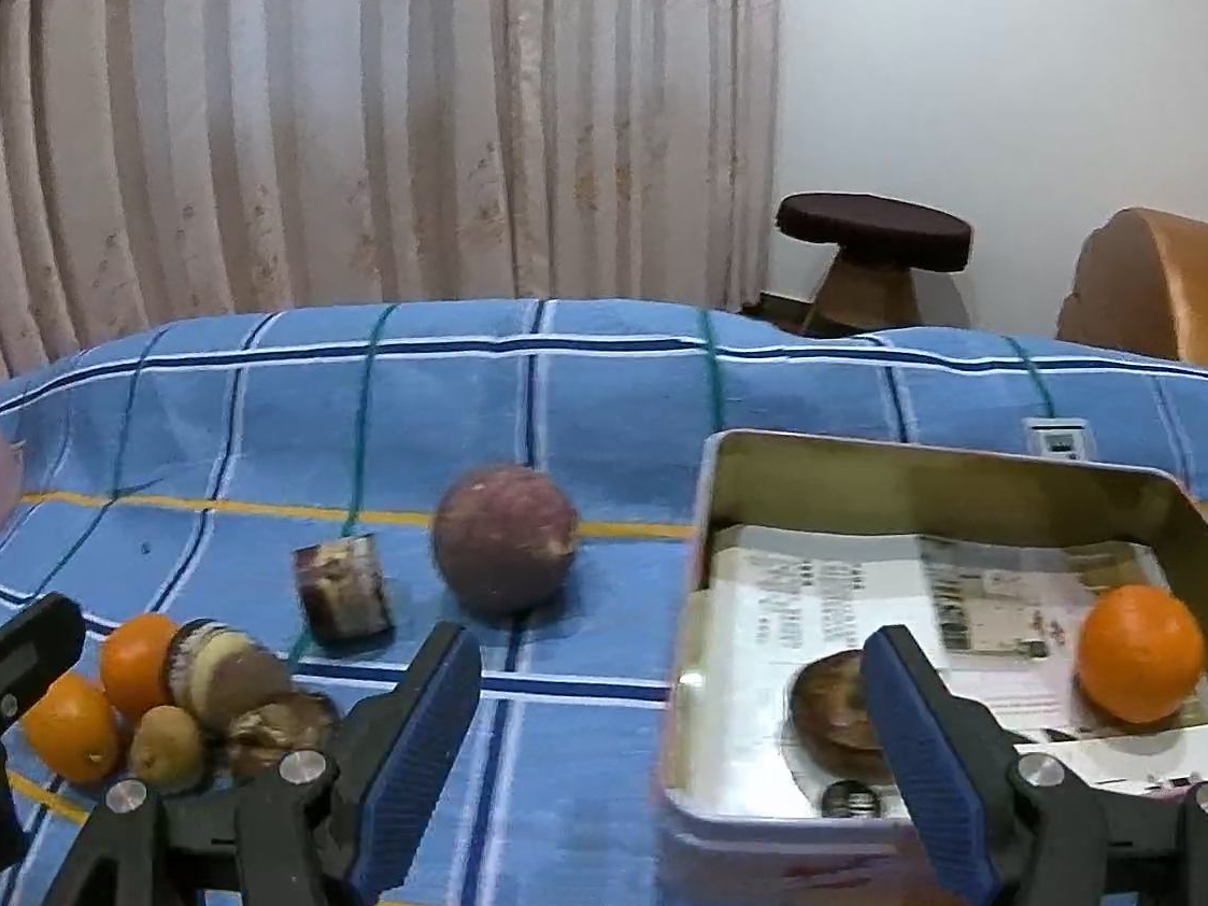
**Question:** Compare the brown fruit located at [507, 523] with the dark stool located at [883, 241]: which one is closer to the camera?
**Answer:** It looks like the brown fruit is nearer.

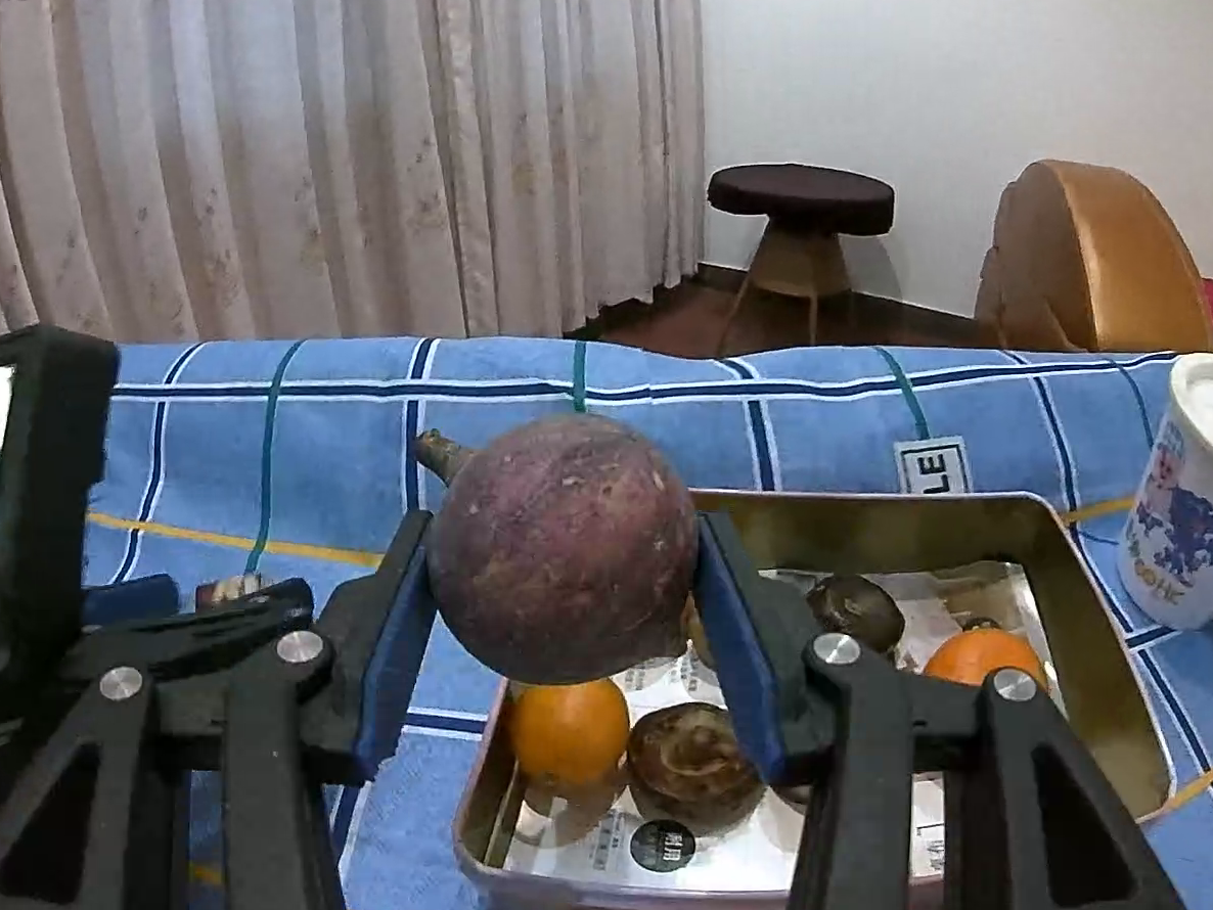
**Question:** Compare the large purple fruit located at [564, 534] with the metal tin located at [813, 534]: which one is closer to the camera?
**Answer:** It looks like the large purple fruit is nearer.

